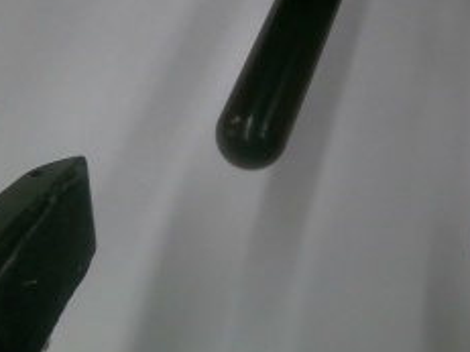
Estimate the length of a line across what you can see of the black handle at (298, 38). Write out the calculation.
True span: about 1.4 cm
Endpoints: (264, 24), (320, 48)
Span in pixels = sqrt((320 - 264)^2 + (48 - 24)^2) = 61 px
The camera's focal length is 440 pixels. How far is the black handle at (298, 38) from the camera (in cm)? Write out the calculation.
Distance = focal length * true span / span in pixels = 440 * 1.4 / 61 = 10.1 cm
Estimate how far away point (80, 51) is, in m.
0.173
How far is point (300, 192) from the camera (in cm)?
16.2
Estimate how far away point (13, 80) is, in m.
0.167
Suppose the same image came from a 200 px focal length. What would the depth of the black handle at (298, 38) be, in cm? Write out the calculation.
Distance = focal length * true span / span in pixels = 200 * 1.4 / 61 = 4.6 cm
